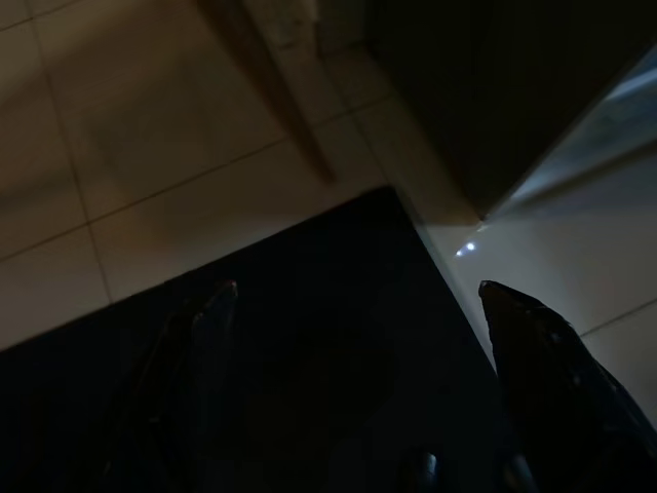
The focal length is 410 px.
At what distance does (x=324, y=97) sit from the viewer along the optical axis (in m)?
0.819

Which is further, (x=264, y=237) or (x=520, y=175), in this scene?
(x=264, y=237)

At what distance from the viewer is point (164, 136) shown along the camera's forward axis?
82.1 cm

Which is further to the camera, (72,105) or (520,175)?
(72,105)

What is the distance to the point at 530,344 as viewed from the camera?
0.083m

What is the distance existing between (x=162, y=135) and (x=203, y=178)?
5.19 inches

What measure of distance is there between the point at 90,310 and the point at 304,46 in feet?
2.150

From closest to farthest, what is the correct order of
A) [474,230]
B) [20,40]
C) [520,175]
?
1. [520,175]
2. [474,230]
3. [20,40]

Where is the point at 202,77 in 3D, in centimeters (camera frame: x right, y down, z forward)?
(-26.0, -34.8, 84.3)

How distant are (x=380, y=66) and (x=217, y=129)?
34.8 cm

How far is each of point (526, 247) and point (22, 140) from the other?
98.8cm

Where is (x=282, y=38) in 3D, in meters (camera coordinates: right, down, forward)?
(-0.097, -0.433, 0.854)

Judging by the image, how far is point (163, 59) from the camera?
85.0 cm

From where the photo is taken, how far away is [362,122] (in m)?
0.800

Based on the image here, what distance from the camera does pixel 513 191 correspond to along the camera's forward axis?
1.865 ft

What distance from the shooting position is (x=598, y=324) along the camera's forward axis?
654 mm

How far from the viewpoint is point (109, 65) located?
851 millimetres

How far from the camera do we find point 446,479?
59.1 cm

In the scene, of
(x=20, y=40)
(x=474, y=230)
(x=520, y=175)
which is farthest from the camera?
(x=20, y=40)

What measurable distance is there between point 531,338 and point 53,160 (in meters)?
0.962

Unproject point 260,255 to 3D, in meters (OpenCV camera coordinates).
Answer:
(-0.121, 0.015, 0.725)

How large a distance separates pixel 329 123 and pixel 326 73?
11.6 centimetres
